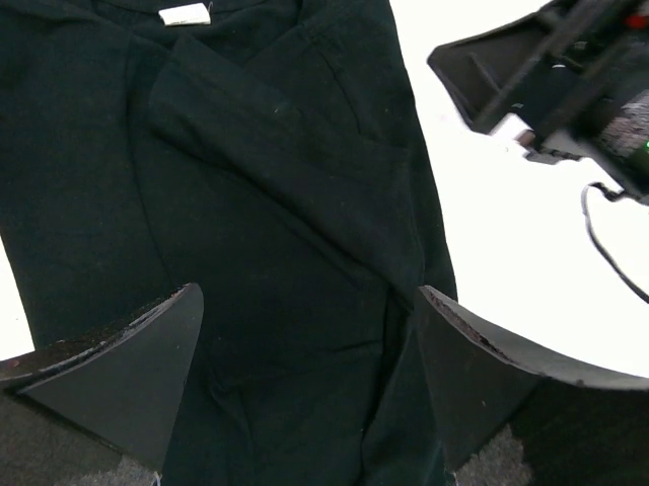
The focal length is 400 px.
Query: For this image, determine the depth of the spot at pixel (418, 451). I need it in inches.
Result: 12.5 in.
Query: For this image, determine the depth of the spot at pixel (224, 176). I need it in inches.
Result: 10.8 in.
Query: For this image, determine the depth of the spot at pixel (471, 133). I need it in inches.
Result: 14.0 in.
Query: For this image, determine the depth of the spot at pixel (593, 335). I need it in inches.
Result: 15.8 in.
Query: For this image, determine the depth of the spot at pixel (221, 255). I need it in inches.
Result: 10.7 in.
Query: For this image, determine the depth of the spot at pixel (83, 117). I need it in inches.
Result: 9.6 in.
